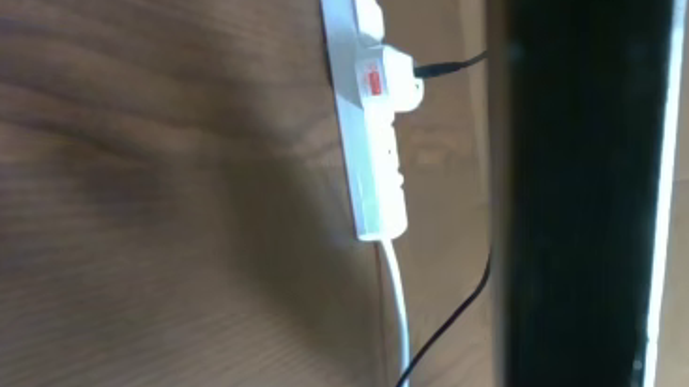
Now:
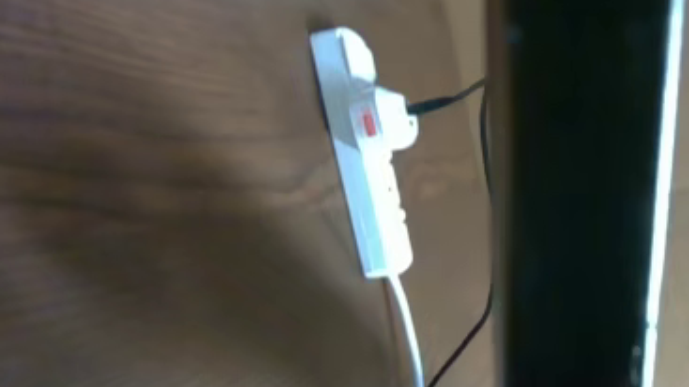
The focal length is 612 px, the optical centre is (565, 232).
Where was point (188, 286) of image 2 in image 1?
[180, 229]
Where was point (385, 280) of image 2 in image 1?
[378, 244]
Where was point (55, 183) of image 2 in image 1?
[49, 106]
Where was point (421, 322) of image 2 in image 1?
[410, 290]
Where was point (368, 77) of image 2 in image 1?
[376, 35]
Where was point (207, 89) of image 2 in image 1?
[212, 28]
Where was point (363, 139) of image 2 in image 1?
[367, 98]
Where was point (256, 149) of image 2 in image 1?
[258, 96]
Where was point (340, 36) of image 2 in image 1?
out of view
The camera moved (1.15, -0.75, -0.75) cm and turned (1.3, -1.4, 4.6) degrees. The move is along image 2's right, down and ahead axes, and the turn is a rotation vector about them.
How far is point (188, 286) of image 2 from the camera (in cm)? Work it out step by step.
Same point in image 1: (180, 229)
Lens distortion: small
Without the rotation = (180, 229) rotated by (-1.3, 1.4, -4.6) degrees = (202, 273)
Parallax in x = 202 − 188 = 14 px
Pixels from centre = 202 − 565 = -363 px
Depth = (focal length × move right − pixels from centre × move ahead) / parallax = (612 × 1.15 − (-363) × (-0.75)) / 14 = (703.8 − 272.25) / 14 = 431.55 / 14 = 30.8 cm
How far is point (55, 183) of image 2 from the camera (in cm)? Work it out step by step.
Same point in image 1: (49, 106)
Lens distortion: too large to triangulate
Depth ≈ 25.4 cm
